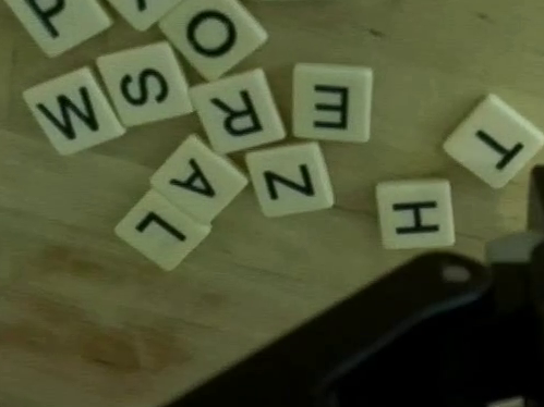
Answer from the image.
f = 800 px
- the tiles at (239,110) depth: 0.20 m
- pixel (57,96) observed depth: 0.20 m
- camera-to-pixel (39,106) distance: 0.21 m
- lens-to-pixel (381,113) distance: 0.19 m
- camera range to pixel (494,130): 0.19 m
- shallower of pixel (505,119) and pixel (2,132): pixel (505,119)
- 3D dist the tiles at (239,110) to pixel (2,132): 0.06 m
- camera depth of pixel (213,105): 0.20 m
